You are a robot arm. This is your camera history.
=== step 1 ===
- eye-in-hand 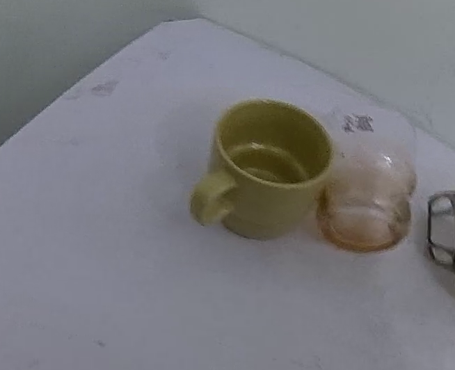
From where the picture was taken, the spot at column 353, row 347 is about 36.8 centimeters away.
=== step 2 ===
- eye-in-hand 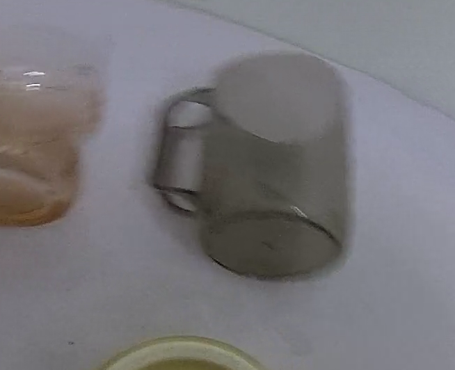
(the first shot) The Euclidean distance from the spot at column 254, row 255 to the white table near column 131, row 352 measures 12.4 centimeters.
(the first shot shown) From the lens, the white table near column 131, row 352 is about 33.9 centimeters away.
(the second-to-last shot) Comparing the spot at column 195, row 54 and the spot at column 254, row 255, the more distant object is the spot at column 195, row 54.
